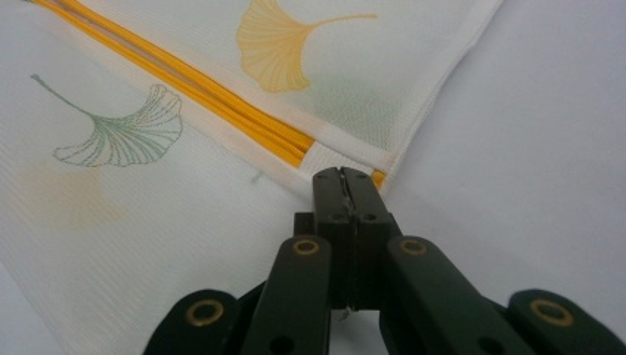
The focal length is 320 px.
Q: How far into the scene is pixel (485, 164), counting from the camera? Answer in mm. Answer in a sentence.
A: I'd say 108 mm.
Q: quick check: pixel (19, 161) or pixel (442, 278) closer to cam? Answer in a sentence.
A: I'd say pixel (442, 278).
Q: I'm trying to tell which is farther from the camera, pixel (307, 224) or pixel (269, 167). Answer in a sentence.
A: Pixel (269, 167) is the more distant one.
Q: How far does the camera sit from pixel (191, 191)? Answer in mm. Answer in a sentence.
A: Pixel (191, 191) sits about 113 mm away.
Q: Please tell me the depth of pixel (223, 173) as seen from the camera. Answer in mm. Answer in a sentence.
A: The depth is 115 mm.
